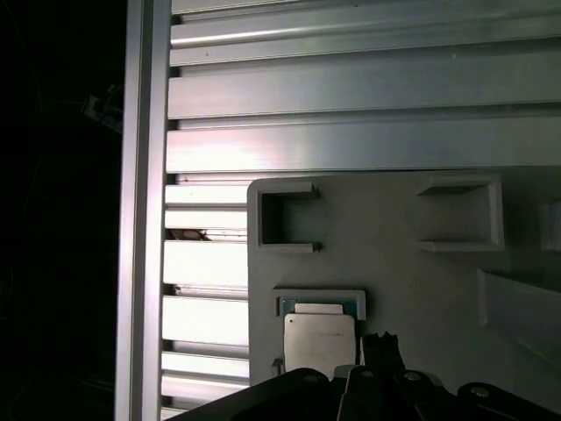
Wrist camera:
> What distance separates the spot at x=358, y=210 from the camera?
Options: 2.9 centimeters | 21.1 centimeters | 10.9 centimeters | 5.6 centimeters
21.1 centimeters
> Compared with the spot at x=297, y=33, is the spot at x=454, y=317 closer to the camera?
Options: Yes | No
Yes
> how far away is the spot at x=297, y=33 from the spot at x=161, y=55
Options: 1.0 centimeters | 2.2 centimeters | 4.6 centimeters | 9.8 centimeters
9.8 centimeters
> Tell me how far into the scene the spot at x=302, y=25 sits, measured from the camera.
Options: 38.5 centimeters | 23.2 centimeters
23.2 centimeters
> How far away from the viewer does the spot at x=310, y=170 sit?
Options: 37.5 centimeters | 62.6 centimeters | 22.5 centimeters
22.5 centimeters
